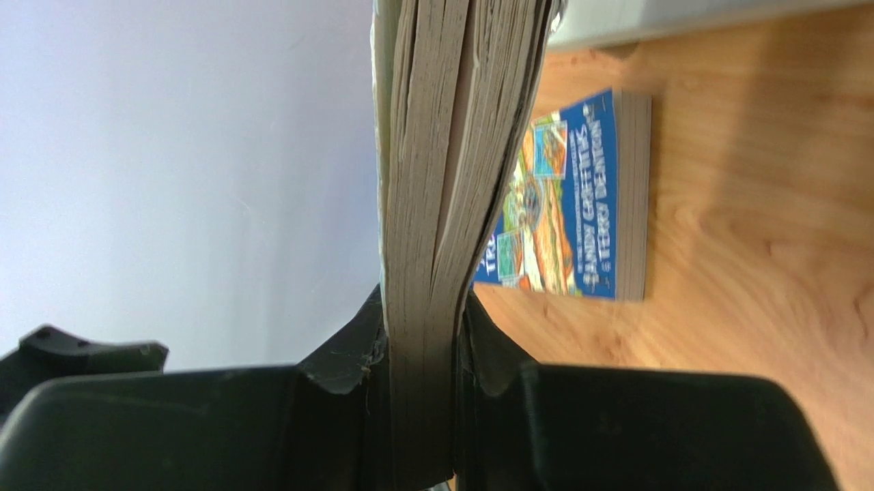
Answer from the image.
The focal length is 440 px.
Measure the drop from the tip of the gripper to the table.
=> To bring its tips level with the table, the hand must descend 17.2 cm.
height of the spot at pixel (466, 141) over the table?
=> The spot at pixel (466, 141) is 19.4 cm above the table.
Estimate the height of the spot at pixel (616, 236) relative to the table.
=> Relative to the table, the height of the spot at pixel (616, 236) is 2.5 cm.
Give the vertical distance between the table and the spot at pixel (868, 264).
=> Relative to the table, the height of the spot at pixel (868, 264) is 0.0 cm.
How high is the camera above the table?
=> The camera is 23.1 cm above the table.
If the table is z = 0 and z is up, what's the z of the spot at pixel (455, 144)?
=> Measured up from the table, the spot at pixel (455, 144) is at 19.6 cm.
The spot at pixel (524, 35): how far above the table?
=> Measured up from the table, the spot at pixel (524, 35) is at 18.8 cm.
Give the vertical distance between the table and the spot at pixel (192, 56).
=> The spot at pixel (192, 56) is 31.3 cm above the table.
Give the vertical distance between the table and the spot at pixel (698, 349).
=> Measured up from the table, the spot at pixel (698, 349) is at 0.0 cm.
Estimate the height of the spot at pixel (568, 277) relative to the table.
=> Measured up from the table, the spot at pixel (568, 277) is at 2.4 cm.
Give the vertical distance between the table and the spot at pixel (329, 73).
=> The spot at pixel (329, 73) is 14.1 cm above the table.
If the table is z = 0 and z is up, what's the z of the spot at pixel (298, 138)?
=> Relative to the table, the height of the spot at pixel (298, 138) is 17.1 cm.
